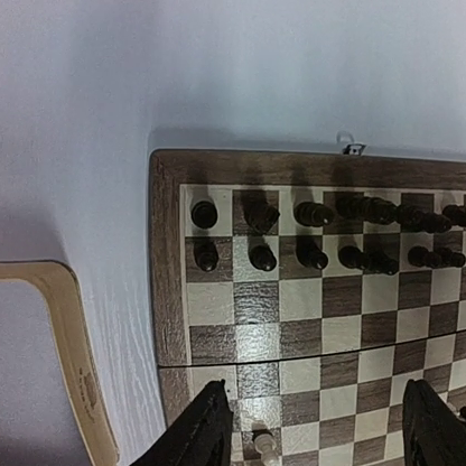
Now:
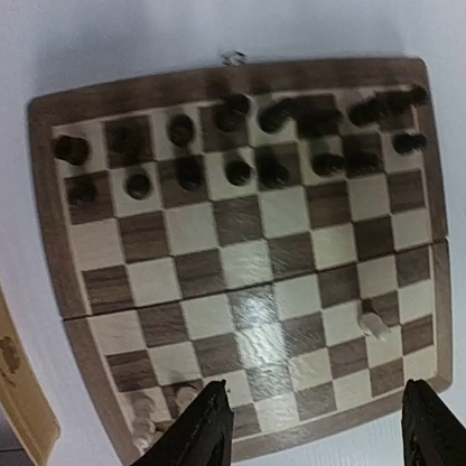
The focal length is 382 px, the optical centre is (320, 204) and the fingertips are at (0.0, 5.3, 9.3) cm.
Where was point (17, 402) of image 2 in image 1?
[95, 438]
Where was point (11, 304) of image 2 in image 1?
[96, 345]
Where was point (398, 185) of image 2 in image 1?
out of view
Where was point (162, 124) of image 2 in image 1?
[290, 202]
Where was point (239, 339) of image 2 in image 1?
[320, 397]
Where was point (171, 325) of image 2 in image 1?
[265, 380]
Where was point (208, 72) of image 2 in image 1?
[337, 159]
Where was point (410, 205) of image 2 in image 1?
out of view
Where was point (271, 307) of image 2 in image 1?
[353, 371]
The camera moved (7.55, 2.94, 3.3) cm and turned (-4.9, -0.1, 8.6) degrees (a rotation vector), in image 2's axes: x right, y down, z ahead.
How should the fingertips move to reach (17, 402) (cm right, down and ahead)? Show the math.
Same point in image 1: (95, 438)
Lens distortion: too large to triangulate
Depth by eye: about 17.6 cm
Right of the camera: about -20.4 cm
Down from the camera: about 13.3 cm
From the fingertips = (right, down, depth) - fingertips = (-20.4, 13.3, 17.6) - (0.0, 5.3, 9.3) = (-20.4, 8.0, 8.3) cm
If I closed now, would that point be between the fingertips? no
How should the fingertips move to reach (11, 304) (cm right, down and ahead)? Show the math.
Same point in image 1: (96, 345)
Lens distortion: too large to triangulate
Depth by eye: about 20.8 cm
Right of the camera: about -22.4 cm
Down from the camera: about 7.3 cm
From the fingertips = (right, down, depth) - fingertips = (-22.4, 7.3, 20.8) - (0.0, 5.3, 9.3) = (-22.4, 2.0, 11.5) cm
If I closed now, would that point be between the fingertips? no
